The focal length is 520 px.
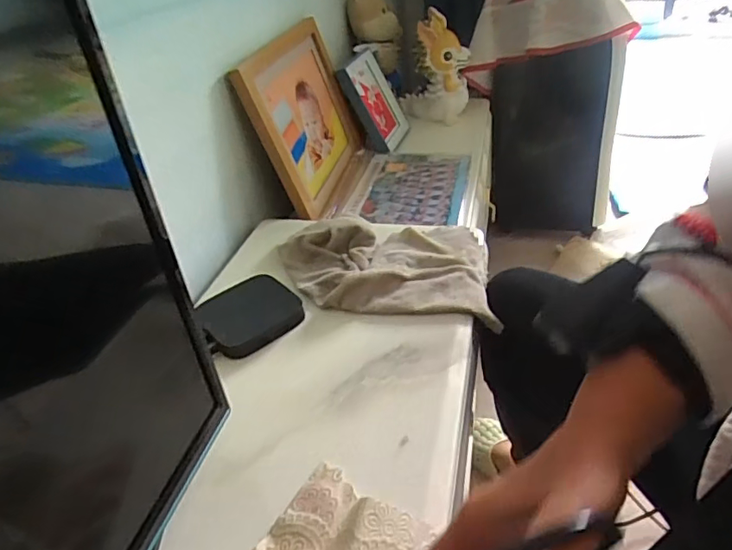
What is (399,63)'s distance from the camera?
1188mm

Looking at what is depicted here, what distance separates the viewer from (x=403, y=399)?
50.1 centimetres

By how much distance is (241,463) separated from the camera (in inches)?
18.19

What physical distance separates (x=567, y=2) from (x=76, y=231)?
154.2 cm

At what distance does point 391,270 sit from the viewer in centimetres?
62.4

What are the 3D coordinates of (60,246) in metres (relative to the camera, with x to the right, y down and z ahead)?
(-0.926, -0.092, 1.705)

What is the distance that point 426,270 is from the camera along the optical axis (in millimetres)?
640

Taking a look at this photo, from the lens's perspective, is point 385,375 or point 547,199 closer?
point 385,375

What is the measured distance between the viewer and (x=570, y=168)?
55.48 inches

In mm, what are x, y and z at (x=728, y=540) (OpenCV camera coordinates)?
(237, 174, 334)

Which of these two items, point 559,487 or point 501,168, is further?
point 501,168

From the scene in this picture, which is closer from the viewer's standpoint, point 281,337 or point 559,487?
point 559,487

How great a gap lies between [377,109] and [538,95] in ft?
1.52

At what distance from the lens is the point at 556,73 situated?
3.871 ft

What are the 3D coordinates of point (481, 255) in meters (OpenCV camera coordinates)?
(0.151, -0.026, 0.668)

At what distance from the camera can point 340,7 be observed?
1.03 m

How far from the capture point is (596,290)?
1.033 feet

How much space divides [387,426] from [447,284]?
19.9 centimetres

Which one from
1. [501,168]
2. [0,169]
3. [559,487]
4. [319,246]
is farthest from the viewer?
[0,169]

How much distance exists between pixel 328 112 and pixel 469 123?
1.236ft

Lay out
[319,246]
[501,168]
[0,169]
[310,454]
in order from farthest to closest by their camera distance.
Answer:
[0,169], [501,168], [319,246], [310,454]

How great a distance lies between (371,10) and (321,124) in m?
0.37

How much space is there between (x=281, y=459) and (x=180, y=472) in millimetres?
80
